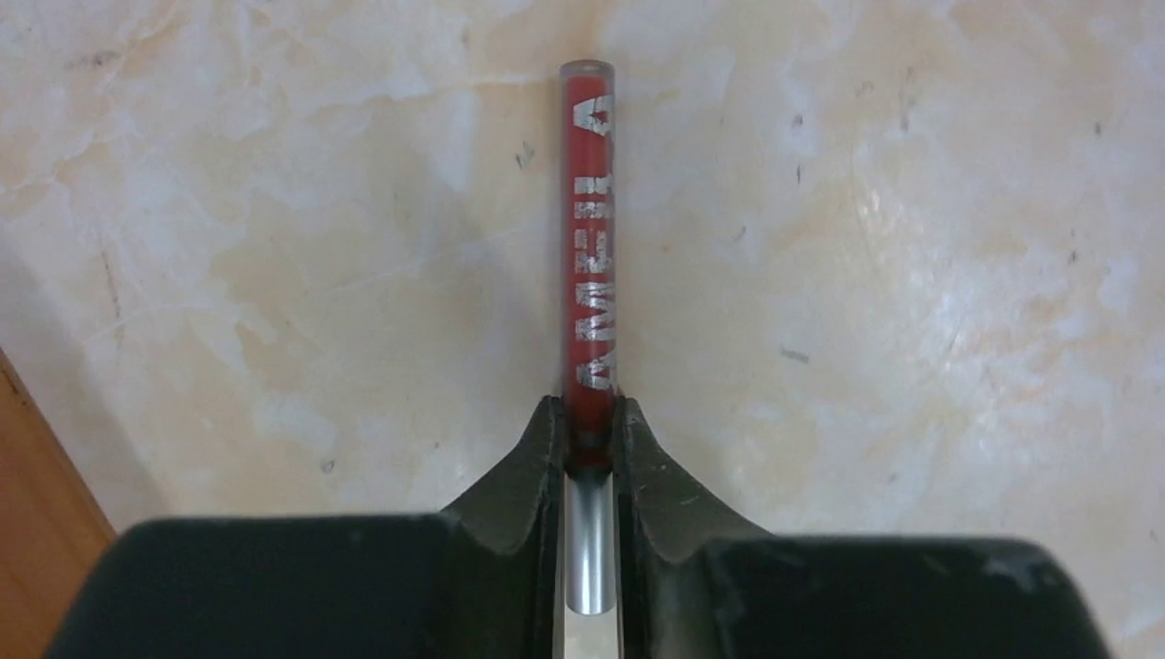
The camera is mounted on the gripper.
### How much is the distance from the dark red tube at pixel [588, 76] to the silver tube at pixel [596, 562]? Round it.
0.11 m

